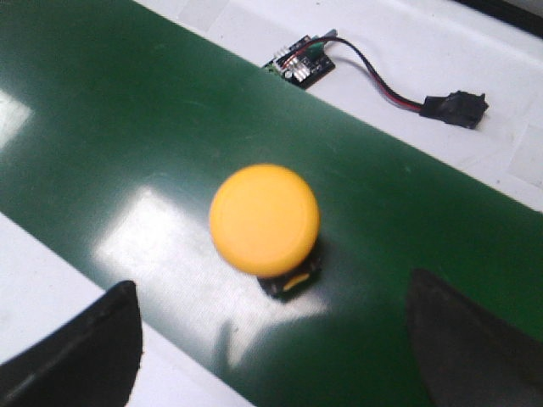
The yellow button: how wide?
3.9 centimetres.
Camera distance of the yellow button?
14.5 centimetres.
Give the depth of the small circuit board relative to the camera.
30.8 centimetres.
